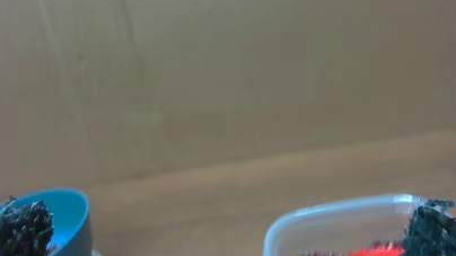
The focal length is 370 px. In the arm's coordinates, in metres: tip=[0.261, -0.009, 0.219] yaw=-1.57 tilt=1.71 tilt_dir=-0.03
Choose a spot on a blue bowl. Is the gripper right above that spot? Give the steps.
Blue bowl: at (66, 200)
Spot straight below the gripper: below the picture
Offset right in the picture ≈ -0.227 m
Offset up in the picture ≈ 0.288 m
Picture right, in the arm's axes = (cos(yaw), sin(yaw)) = (cos(-1.57), sin(-1.57)) = (0.001, -1.000)
Picture up, in the arm's axes = (-sin(yaw), cos(yaw)) = (1.000, 0.001)
Move = offset right · picture right + offset up · picture up = -0.227 · (0.001, -1.000) + 0.288 · (1.000, 0.001) = (0.288, 0.227) m
Target = tip + move = (0.261, -0.009) + (0.288, 0.227) = (0.549, 0.218) m
Length of the move = √(0.288² + 0.227²) = 0.367 m
Lined up (within 0.02 m)? 0.367 ≥ 0.02, so no
